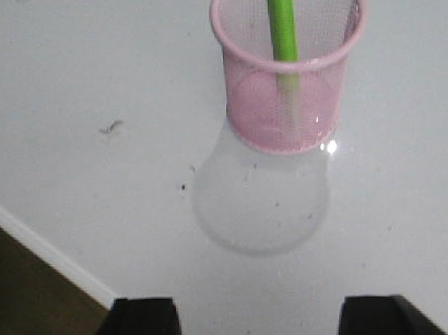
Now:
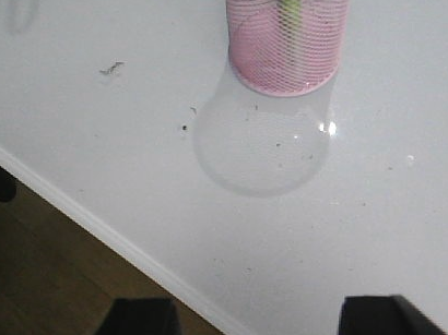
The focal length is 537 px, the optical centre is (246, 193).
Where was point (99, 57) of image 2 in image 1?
[100, 114]
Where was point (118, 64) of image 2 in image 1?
[117, 123]
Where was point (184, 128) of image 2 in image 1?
[183, 187]
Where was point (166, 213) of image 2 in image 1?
[166, 275]
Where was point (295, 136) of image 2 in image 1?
[294, 195]
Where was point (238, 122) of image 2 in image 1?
[237, 181]
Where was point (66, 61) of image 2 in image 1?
[67, 118]
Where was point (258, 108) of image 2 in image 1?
[257, 166]
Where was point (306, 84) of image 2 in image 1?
[305, 143]
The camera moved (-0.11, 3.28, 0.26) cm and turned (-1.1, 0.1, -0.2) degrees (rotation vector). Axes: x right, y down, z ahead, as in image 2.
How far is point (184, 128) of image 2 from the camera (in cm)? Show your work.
In image 1: (183, 187)
Lens distortion: small
With the camera's turn undone = (183, 187) rotated by (1.1, -0.1, 0.2) degrees = (182, 176)
Parallax in y = 176 - 128 = 48 px
Pixels from centre = 176 - 193 = -17 px
Depth = (focal length · move down - pixels from centre · move ahead) / parallax = (537 · 3.28 - (-17) · 0.26) / 48 = (1761.36 - (-4.42)) / 48 = 1765.78 / 48 = 36.8 cm
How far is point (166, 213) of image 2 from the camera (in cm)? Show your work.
In image 1: (166, 275)
Lens distortion: small
With the camera's turn undone = (166, 275) rotated by (1.1, -0.1, 0.2) degrees = (165, 264)
Parallax in y = 264 - 213 = 51 px
Pixels from centre = 264 - 193 = 71 px
Depth = (focal length · move down - pixels from centre · move ahead) / parallax = (537 · 3.28 - 71 · 0.26) / 51 = (1761.36 - 18.46) / 51 = 1742.9 / 51 = 34.2 cm
